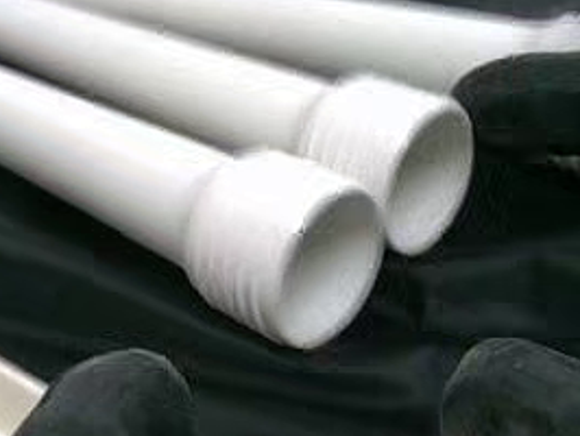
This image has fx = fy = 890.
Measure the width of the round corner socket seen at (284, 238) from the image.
~5.1 centimeters
